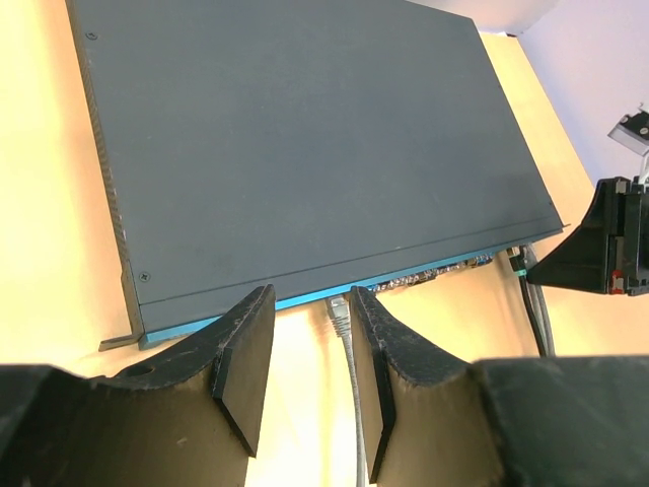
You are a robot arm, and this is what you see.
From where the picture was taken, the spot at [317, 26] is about 346 millimetres away.
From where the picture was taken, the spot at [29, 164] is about 242 millimetres away.
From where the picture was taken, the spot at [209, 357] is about 87 millimetres away.
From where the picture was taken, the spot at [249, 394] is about 115 millimetres away.
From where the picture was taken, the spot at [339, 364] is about 302 millimetres away.
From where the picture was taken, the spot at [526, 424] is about 35 millimetres away.
